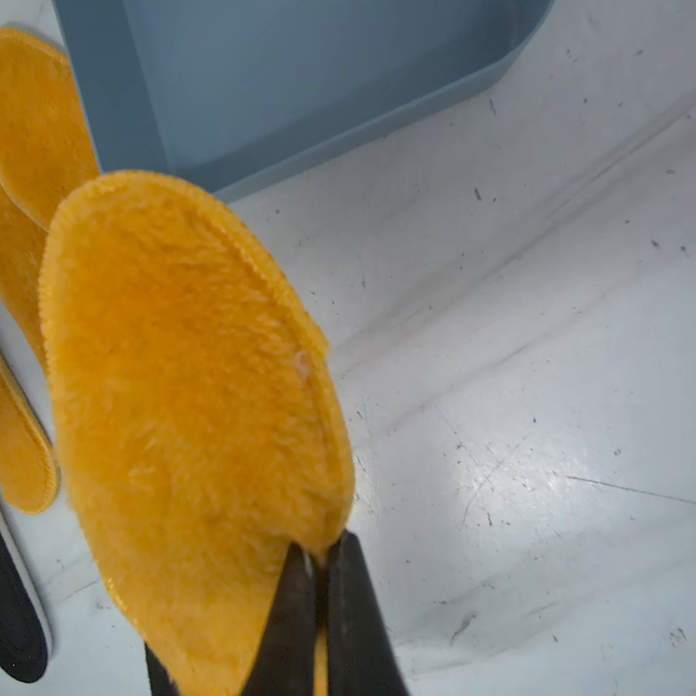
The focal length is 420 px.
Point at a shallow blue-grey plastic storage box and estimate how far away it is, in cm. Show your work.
Pixel: (250, 56)
Edges: (74, 71), (504, 71)
Span in pixels = 504 - 74 = 430 px
Real span ≈ 18.9 cm
Distance from the camera = focal length · real span / span in pixels = 420 · 18.9 / 430 = 18.5 cm
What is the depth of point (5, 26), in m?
0.250
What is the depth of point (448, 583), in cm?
19.9
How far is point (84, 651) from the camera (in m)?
0.291
